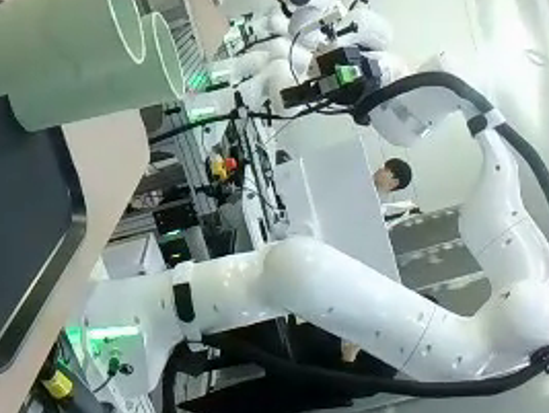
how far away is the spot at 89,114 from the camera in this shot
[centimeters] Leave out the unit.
68.7
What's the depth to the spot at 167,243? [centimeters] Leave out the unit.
291.9
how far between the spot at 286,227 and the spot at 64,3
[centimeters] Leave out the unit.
225.7
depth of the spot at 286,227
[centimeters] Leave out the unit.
274.9
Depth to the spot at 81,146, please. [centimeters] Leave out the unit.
85.9
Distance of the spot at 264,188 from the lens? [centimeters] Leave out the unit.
293.6
